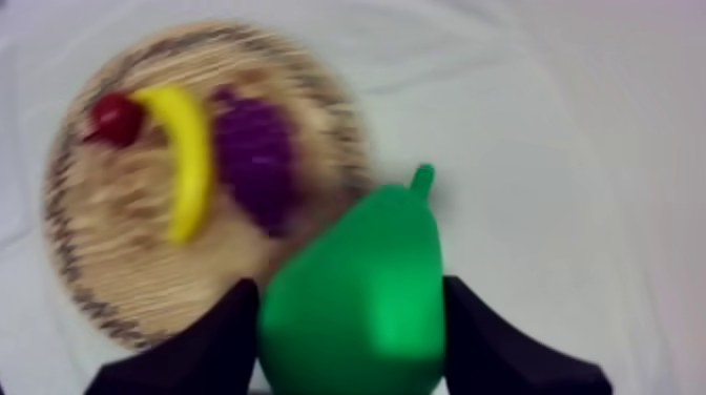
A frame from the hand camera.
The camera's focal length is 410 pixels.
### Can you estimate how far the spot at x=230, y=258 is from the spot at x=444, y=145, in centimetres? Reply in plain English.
21.3 cm

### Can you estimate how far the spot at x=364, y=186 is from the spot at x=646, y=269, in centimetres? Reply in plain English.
34.9 cm

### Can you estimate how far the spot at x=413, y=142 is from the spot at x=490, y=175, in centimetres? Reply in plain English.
8.0 cm

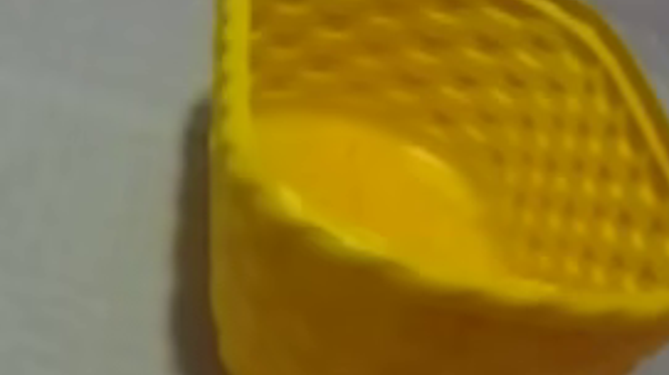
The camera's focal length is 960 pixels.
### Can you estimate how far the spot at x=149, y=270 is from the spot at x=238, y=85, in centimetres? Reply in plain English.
11.0 cm

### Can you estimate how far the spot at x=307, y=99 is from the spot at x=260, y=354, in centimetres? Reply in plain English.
18.0 cm

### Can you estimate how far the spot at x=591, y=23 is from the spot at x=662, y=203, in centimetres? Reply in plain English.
10.0 cm

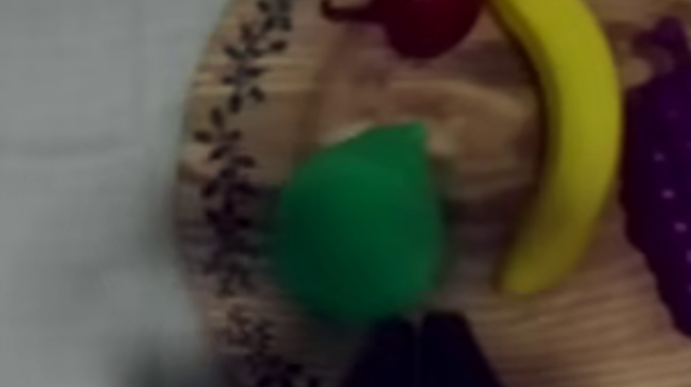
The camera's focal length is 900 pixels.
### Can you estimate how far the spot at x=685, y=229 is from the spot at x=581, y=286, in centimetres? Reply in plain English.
5.2 cm

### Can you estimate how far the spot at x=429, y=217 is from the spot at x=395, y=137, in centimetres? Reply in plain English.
3.3 cm

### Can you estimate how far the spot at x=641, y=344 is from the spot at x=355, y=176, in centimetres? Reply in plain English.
14.2 cm

